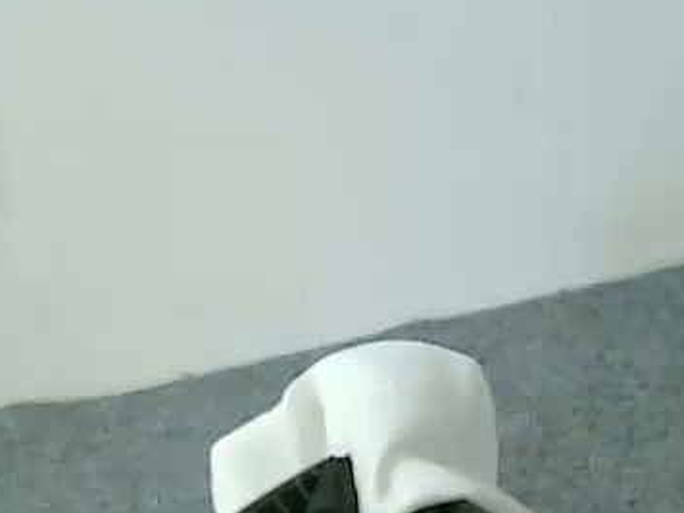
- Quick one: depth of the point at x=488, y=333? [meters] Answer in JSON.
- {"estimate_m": 0.592}
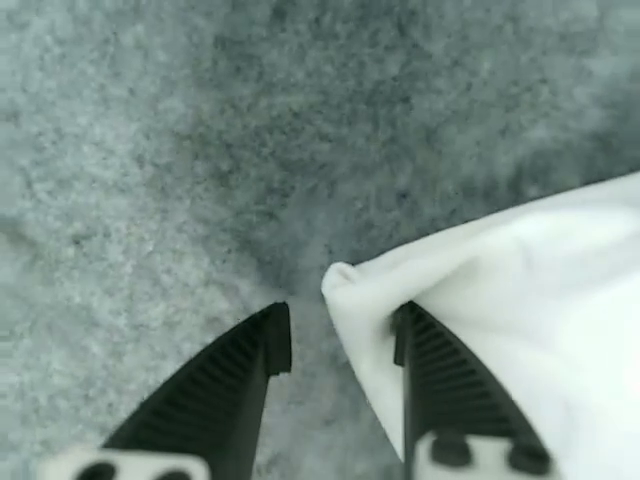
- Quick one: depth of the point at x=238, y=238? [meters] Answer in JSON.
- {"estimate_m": 0.125}
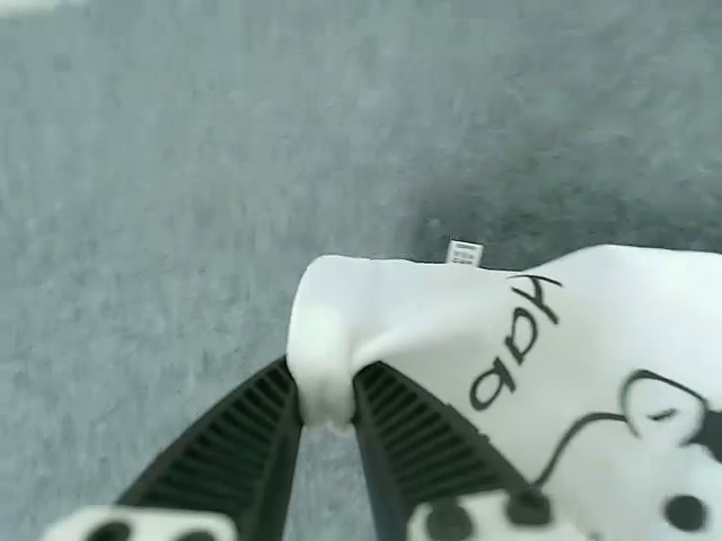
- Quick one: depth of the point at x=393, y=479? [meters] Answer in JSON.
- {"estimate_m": 0.088}
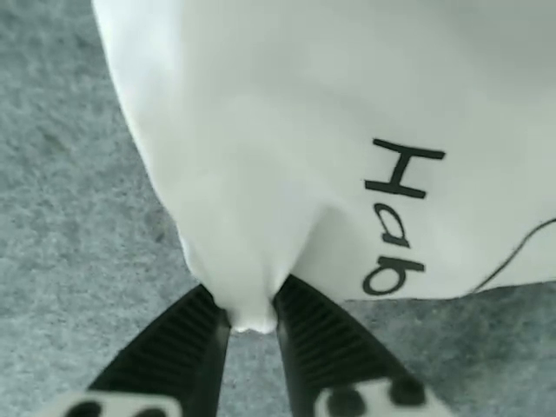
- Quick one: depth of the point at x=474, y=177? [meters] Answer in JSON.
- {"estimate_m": 0.123}
